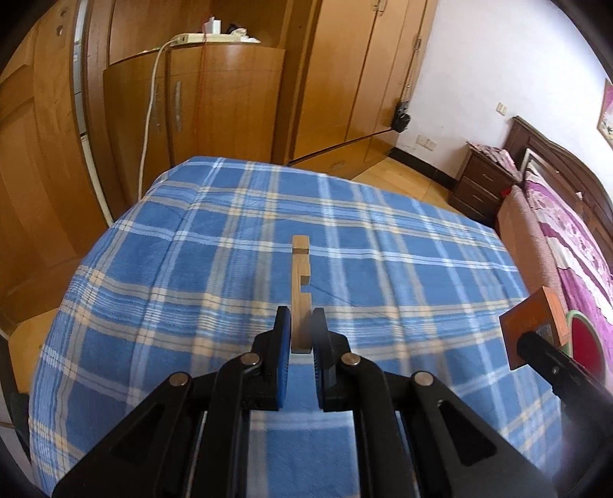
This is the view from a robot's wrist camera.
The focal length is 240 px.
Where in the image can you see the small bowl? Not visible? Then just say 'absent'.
absent
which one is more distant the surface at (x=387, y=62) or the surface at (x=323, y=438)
the surface at (x=387, y=62)
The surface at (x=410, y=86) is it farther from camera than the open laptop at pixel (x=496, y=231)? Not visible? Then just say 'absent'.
absent
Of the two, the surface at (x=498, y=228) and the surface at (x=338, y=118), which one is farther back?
the surface at (x=498, y=228)
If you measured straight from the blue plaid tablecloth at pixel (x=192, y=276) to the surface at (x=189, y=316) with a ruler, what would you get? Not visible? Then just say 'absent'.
38 millimeters
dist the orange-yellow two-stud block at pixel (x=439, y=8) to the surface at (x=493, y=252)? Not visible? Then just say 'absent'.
absent
